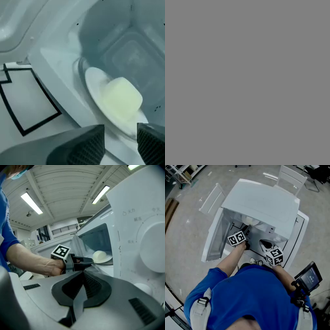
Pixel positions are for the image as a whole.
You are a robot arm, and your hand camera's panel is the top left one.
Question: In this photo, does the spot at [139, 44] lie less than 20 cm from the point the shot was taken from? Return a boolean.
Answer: false

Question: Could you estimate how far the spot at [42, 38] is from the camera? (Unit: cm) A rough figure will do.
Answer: 13 cm

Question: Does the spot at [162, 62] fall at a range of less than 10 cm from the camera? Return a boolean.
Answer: false

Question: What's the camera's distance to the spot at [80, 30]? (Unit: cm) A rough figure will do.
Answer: 19 cm

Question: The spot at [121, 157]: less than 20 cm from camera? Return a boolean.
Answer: true

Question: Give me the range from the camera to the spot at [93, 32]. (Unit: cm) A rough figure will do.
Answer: 23 cm

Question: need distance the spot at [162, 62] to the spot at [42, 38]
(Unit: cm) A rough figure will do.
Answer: 34 cm

